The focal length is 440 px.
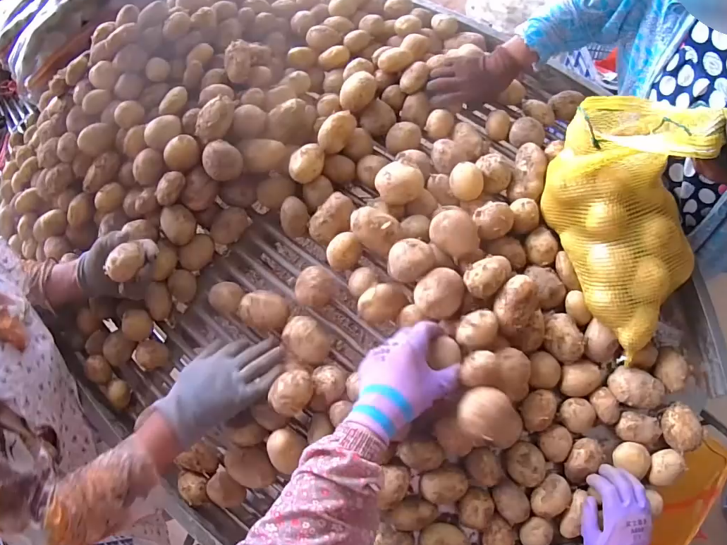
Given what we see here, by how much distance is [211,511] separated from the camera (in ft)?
1.715

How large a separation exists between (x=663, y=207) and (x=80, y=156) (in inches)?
36.02

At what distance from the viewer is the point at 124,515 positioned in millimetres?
392

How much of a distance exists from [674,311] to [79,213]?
3.271 feet

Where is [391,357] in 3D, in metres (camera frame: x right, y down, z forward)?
(0.029, 0.090, 0.456)

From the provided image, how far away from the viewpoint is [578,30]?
580mm

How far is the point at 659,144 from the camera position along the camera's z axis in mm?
363

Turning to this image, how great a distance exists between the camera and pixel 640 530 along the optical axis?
0.385 metres

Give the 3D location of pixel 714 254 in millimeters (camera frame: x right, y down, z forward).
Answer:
(569, -49, 547)

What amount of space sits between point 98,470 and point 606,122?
77.8 centimetres

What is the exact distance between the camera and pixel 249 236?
0.697 meters

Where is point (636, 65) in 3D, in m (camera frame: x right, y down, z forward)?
(0.417, -0.356, 0.547)

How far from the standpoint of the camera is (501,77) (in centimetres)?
63.9

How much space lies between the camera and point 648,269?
1.536 ft

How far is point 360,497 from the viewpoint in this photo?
37.4 cm
